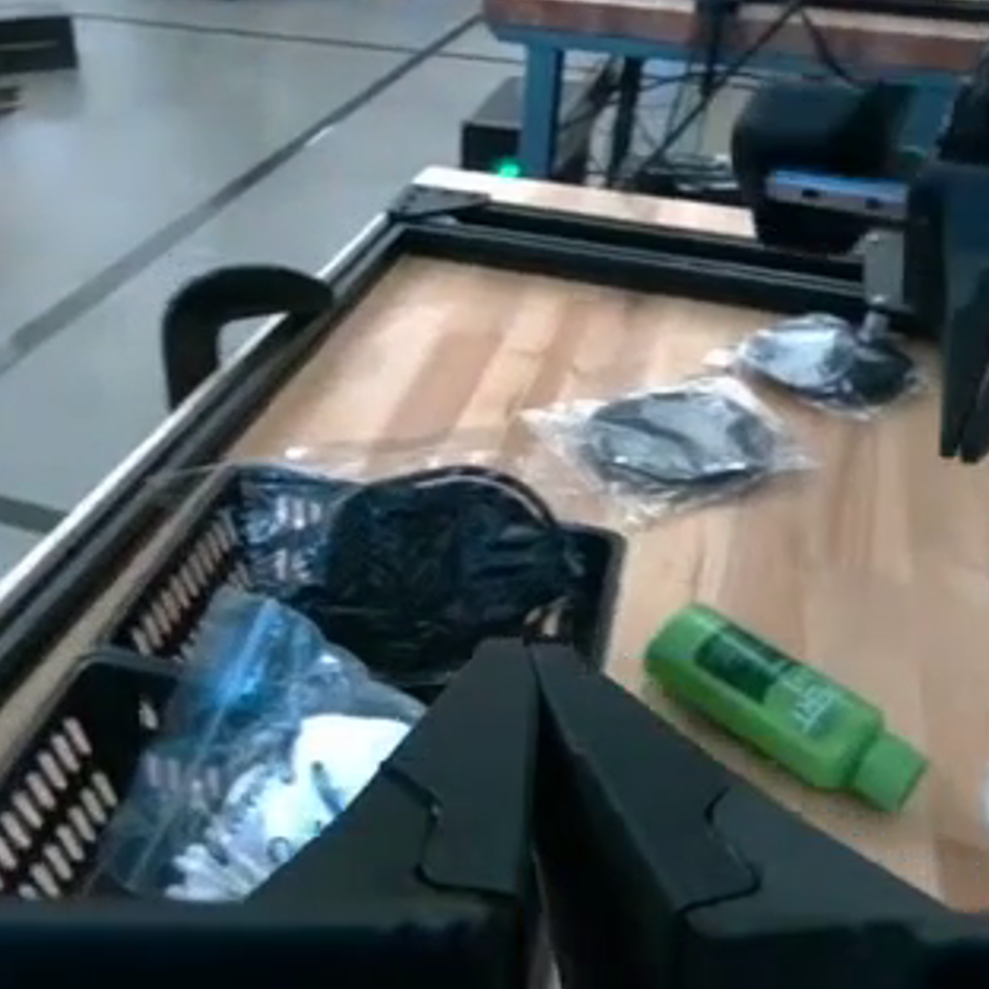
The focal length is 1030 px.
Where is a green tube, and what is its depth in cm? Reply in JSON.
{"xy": [721, 673], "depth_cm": 37.3}
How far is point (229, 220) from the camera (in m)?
3.359
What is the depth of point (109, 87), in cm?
463.9
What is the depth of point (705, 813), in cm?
6.8
